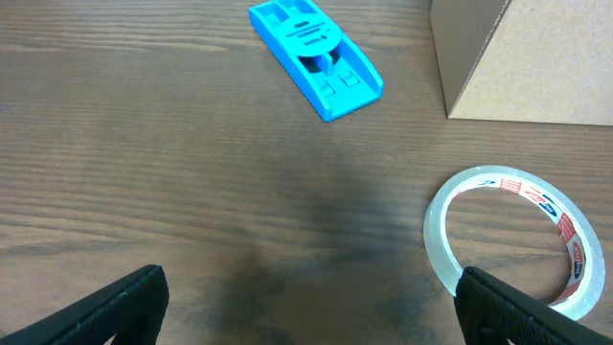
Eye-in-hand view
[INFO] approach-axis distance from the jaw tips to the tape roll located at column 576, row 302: 40 millimetres.
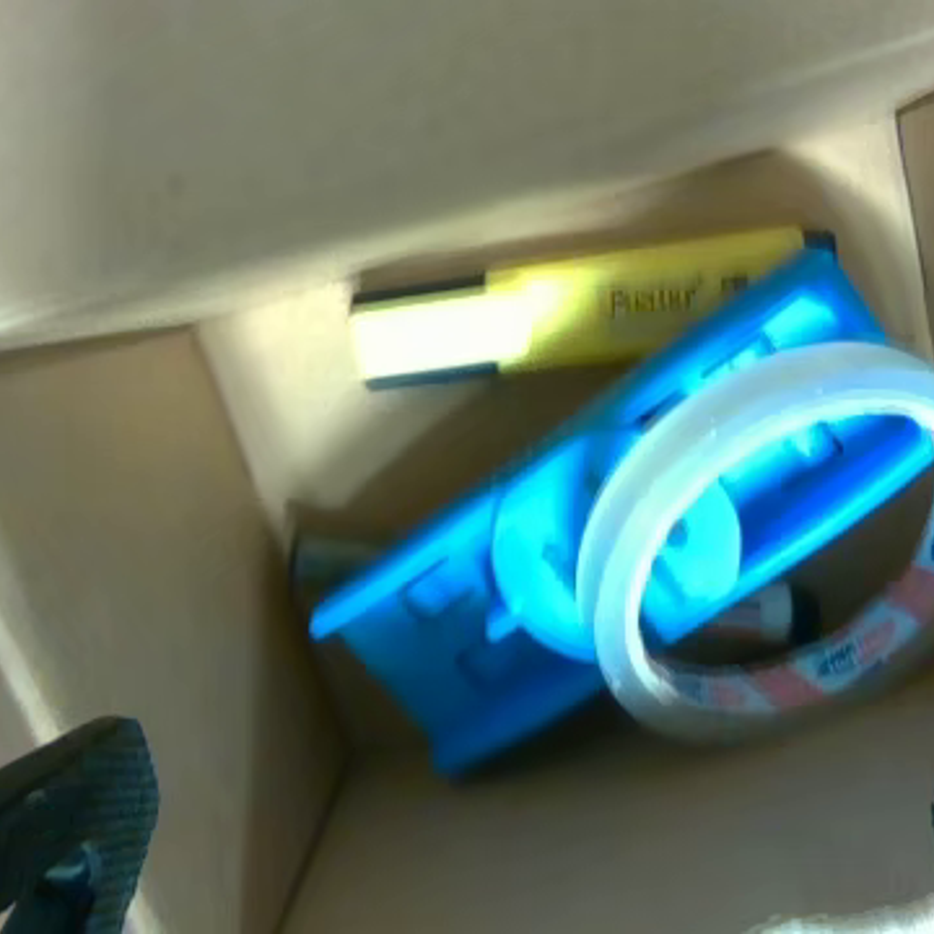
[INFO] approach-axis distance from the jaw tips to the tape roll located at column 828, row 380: 69 millimetres.
